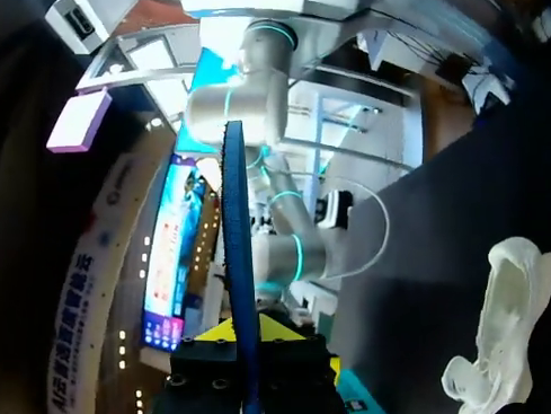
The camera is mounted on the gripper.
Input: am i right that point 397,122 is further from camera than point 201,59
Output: yes
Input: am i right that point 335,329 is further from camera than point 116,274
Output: no
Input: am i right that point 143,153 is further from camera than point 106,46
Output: yes
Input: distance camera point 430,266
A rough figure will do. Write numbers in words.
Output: forty-four centimetres
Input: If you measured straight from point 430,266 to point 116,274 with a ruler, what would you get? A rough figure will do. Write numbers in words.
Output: five hundred seventy-one centimetres
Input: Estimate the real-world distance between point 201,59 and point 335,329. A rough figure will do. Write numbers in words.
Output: two hundred two centimetres
